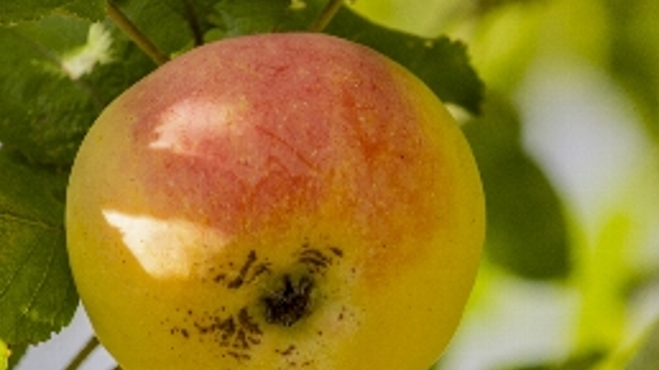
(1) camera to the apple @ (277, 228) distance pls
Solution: Around 30.2 centimeters
